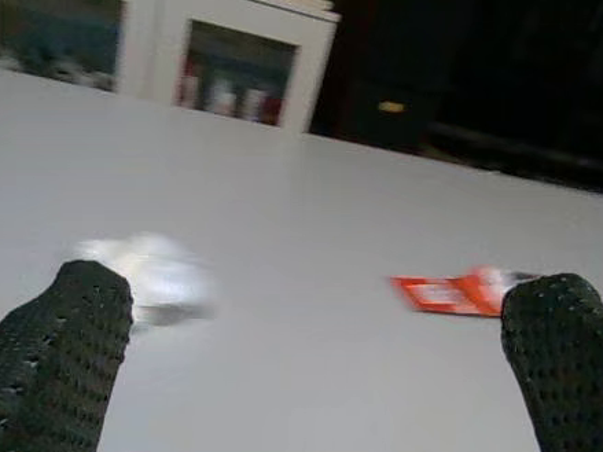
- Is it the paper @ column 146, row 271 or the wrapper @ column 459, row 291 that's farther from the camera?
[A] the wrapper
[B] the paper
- A
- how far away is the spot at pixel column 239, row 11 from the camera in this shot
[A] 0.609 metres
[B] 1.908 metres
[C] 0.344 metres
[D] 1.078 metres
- D
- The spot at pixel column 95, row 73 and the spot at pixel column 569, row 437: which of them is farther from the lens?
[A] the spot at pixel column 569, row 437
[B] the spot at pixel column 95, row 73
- B
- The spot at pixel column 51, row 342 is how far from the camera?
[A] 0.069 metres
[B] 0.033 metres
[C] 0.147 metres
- A
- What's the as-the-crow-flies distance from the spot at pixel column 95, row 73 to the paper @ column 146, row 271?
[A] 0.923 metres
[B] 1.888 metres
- A
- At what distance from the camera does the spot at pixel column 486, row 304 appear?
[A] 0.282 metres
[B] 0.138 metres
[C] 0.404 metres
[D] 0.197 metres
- C
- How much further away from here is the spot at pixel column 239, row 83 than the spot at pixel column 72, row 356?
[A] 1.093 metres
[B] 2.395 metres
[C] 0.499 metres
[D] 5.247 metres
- A
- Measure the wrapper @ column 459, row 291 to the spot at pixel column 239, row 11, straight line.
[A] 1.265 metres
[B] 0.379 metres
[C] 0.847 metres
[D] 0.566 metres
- C
